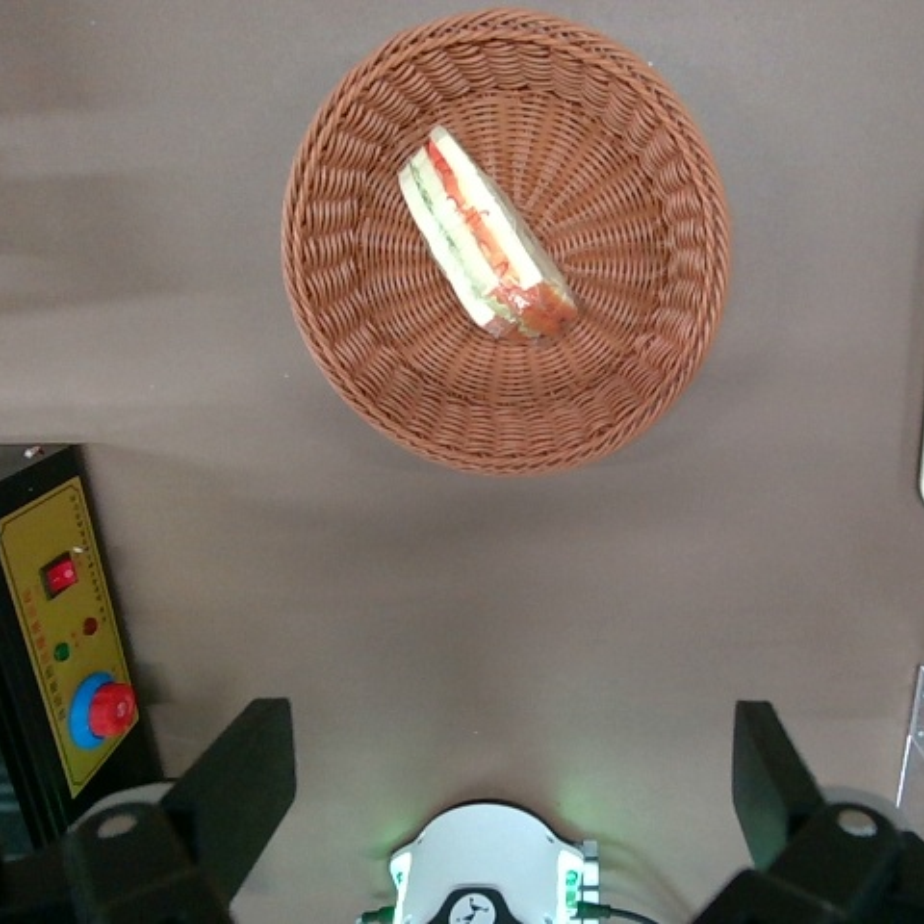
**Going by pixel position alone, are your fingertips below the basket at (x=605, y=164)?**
Yes.

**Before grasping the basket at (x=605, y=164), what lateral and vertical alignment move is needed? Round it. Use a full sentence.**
The in-plane displacement between the gripper axis and the basket at (x=605, y=164) amounts to 3 centimeters to the right and 20 centimeters up.

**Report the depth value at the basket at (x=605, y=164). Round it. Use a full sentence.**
The camera is separated from the basket at (x=605, y=164) by 50 centimeters.

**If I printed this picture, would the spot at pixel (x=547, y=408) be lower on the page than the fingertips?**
No.

